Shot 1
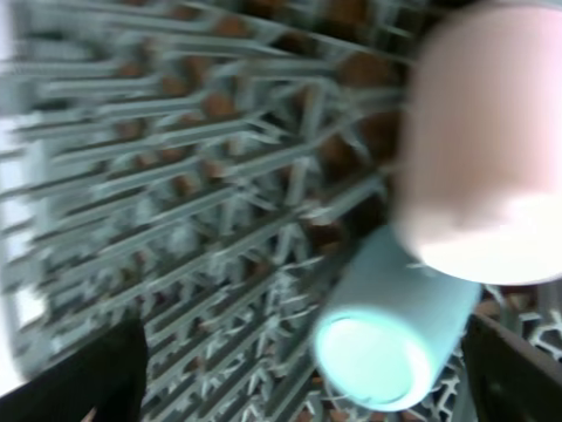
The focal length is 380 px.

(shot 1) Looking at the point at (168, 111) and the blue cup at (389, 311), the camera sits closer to the blue cup at (389, 311).
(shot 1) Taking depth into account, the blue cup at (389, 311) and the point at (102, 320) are 44.8 cm apart.
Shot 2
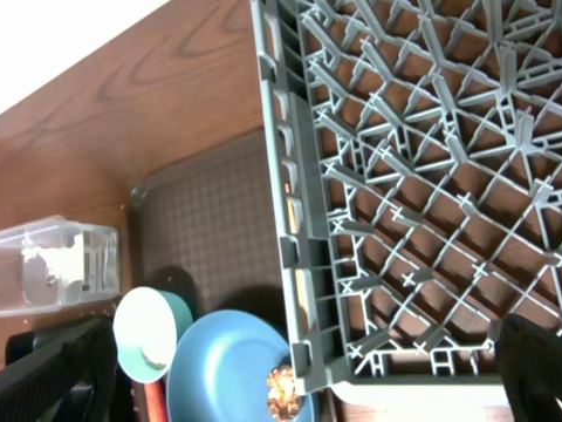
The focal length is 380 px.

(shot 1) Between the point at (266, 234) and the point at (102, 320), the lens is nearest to the point at (266, 234).
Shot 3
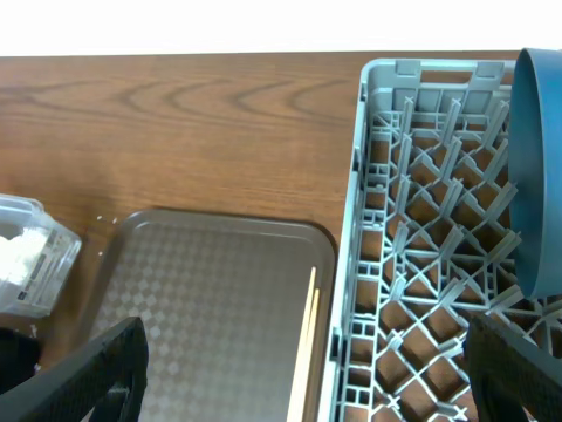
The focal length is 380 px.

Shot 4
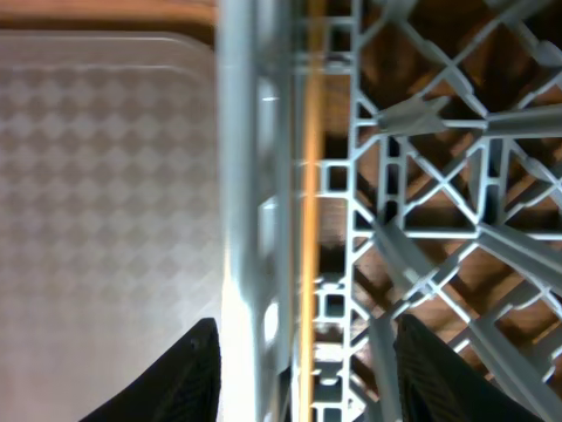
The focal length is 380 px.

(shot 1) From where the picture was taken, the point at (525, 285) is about 20.5 cm away.
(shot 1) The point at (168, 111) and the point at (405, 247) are 21.4 cm apart.
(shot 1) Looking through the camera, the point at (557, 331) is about 20.3 cm away.
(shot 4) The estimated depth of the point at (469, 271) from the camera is 19.9 cm.
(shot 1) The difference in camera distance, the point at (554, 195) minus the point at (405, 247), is -7.5 cm.
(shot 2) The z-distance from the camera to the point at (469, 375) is 32.8 cm.
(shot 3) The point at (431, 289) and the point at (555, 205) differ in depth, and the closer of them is the point at (555, 205).
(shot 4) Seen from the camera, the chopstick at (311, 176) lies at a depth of 18.8 cm.
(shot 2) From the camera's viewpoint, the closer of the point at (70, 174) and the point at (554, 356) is the point at (554, 356).
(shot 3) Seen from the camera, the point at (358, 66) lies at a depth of 58.9 cm.
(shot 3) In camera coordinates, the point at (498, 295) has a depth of 38.8 cm.
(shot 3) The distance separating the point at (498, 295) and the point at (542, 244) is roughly 19.3 cm.
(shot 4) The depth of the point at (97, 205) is 22.0 cm.
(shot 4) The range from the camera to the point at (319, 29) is 17.8 cm.
